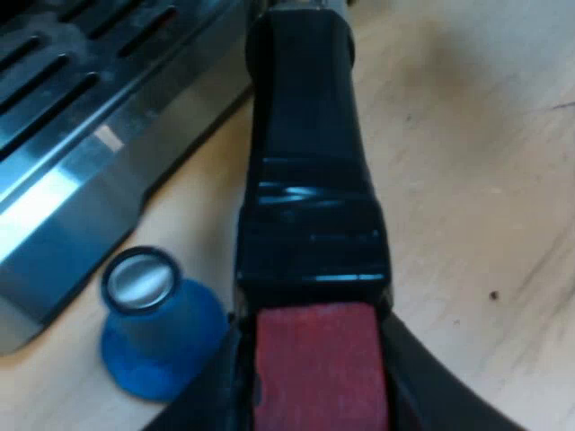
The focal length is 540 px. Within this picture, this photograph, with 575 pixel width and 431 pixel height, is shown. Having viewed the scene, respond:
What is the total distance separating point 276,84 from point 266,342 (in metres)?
0.054

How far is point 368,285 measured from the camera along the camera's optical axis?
0.086 m

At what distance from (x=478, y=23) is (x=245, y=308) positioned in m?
0.307

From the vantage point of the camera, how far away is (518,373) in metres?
0.231

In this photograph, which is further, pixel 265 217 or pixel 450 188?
pixel 450 188

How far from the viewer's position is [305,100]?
0.355 ft

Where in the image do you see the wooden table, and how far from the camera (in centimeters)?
(476, 180), 27.8 centimeters

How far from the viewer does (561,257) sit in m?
0.258

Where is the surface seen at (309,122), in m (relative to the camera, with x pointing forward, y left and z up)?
(0.105, -0.003, 0.021)

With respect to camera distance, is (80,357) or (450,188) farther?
(450,188)

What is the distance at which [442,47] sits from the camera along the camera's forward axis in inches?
12.69

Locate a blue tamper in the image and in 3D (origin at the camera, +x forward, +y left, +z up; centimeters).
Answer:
(153, 332), at (17.8, 4.6, -3.4)

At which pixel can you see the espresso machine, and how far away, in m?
(82, 117), 0.211 m

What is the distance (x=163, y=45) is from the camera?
0.231m

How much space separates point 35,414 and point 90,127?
112 mm

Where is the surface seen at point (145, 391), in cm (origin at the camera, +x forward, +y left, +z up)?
(20.7, 5.6, -6.1)

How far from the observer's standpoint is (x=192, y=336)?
0.676 feet

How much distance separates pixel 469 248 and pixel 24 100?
0.201m

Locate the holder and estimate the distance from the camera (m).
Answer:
(305, 162), 0.098 m

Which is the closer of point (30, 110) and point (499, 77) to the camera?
point (30, 110)

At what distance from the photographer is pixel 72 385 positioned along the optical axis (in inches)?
8.57
